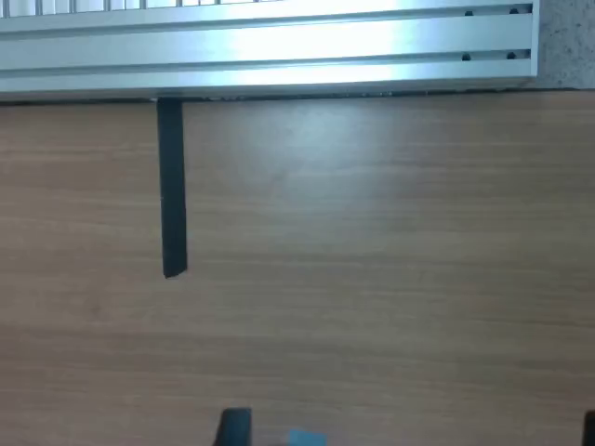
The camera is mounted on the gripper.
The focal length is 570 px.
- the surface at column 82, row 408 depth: 550 millimeters
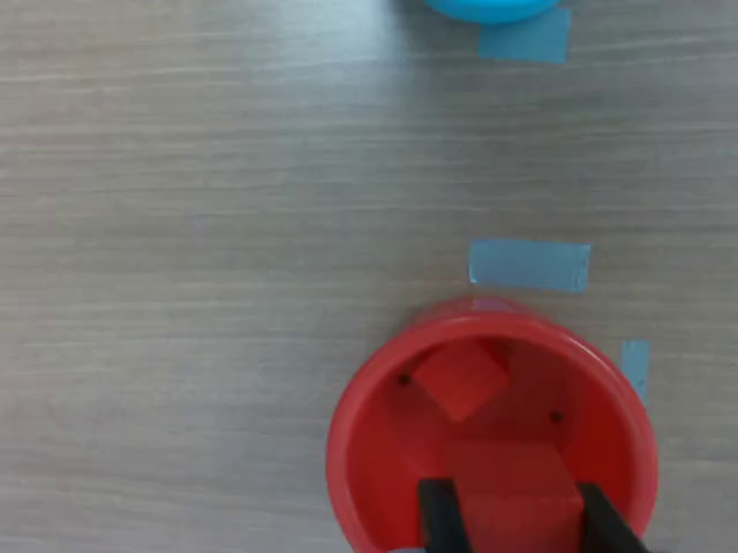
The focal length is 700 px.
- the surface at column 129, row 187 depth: 283 millimeters
